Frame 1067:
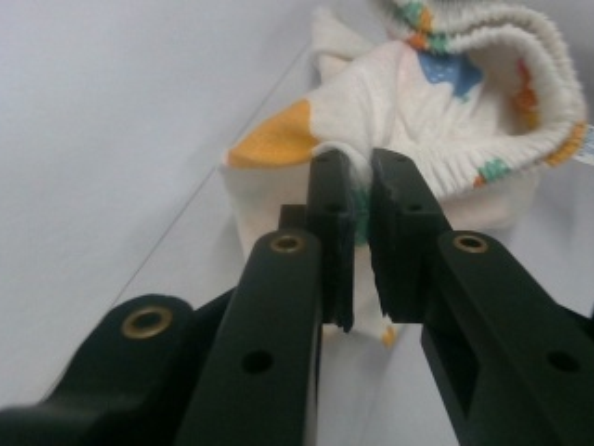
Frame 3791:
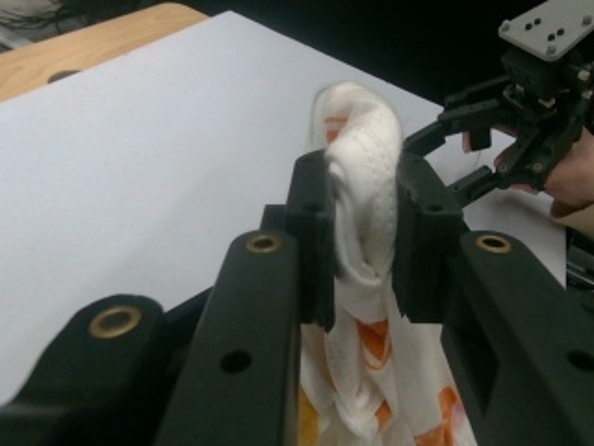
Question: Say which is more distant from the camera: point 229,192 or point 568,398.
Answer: Farther: point 229,192

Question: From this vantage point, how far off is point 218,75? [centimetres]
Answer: It's about 46.0 centimetres away.

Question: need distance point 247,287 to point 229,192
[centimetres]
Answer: Roughly 28.0 centimetres in a straight line.

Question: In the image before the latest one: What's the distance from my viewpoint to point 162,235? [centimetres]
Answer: Its depth is about 15.1 centimetres.

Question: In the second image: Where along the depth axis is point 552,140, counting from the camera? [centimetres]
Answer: 26.9 centimetres, roughly.

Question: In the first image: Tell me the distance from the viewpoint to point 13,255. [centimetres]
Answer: 13.9 centimetres, roughly.

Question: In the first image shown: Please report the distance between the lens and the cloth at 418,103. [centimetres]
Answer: Close to 12.5 centimetres.

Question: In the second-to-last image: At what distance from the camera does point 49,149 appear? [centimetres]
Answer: 15.9 centimetres.

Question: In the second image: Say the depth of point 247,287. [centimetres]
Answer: Depth: 6.5 centimetres.

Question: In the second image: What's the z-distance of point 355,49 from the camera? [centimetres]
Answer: 101.9 centimetres, roughly.

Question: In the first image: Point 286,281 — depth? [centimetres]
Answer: 6.9 centimetres.

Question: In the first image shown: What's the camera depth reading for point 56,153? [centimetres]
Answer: It's 15.9 centimetres away.

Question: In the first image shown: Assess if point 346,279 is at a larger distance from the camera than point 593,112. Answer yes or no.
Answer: No

